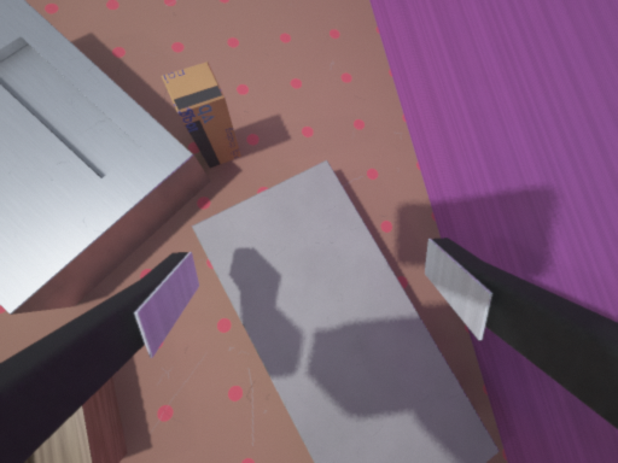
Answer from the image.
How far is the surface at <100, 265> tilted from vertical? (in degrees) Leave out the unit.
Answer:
0
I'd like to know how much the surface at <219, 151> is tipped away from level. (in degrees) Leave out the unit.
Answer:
90
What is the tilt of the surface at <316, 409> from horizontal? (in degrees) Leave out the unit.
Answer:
0
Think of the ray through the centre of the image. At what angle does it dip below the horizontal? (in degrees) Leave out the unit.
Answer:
78
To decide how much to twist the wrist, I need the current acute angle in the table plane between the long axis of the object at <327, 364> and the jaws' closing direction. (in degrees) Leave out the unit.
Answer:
63
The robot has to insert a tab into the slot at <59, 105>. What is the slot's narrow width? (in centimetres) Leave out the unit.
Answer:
3
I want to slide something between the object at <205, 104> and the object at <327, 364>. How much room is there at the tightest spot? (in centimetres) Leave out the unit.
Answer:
4
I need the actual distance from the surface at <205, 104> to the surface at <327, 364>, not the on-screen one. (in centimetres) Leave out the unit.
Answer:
15
